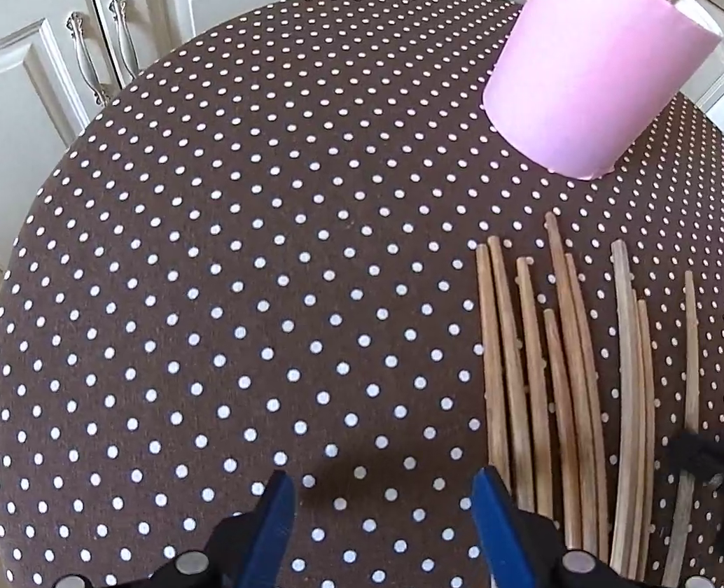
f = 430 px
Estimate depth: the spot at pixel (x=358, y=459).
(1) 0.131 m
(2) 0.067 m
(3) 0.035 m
1

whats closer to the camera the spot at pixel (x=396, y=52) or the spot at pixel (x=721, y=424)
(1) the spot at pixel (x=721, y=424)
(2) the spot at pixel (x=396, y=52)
1

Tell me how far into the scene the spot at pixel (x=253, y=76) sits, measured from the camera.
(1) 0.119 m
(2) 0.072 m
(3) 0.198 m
3

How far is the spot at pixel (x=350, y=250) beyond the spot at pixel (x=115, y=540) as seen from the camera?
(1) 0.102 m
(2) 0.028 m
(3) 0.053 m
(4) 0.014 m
3

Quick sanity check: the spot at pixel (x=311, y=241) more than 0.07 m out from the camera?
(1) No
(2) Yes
2

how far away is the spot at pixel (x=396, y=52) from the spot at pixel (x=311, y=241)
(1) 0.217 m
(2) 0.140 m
2

